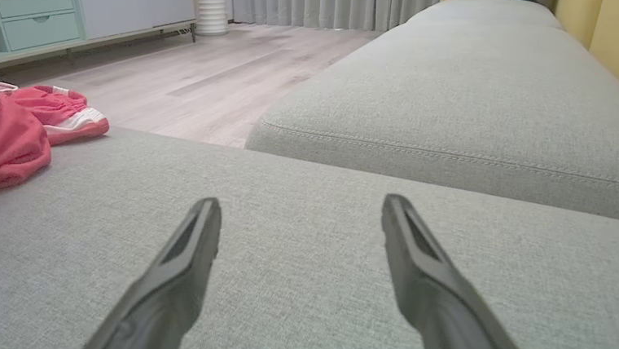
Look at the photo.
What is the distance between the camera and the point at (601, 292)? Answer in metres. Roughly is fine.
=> 0.20 metres
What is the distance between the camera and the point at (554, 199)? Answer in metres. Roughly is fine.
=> 0.43 metres
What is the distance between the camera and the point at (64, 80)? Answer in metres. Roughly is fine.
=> 2.08 metres
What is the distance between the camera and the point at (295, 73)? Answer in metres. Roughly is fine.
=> 2.21 metres
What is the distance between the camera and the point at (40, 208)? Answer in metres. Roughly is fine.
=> 0.27 metres
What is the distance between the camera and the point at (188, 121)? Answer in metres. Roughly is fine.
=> 1.54 metres
